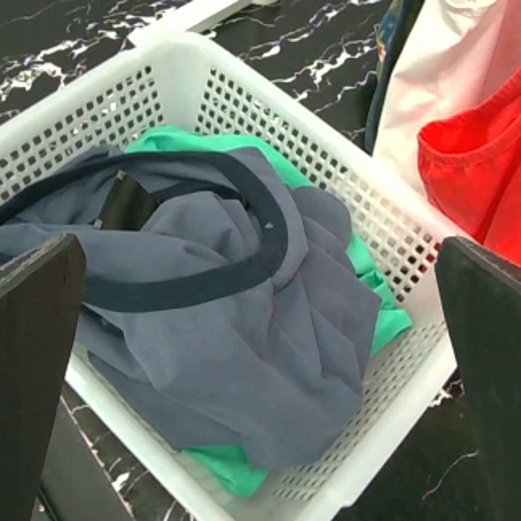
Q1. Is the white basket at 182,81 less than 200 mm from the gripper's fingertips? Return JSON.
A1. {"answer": false}

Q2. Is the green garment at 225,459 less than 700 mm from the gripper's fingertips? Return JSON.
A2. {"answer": true}

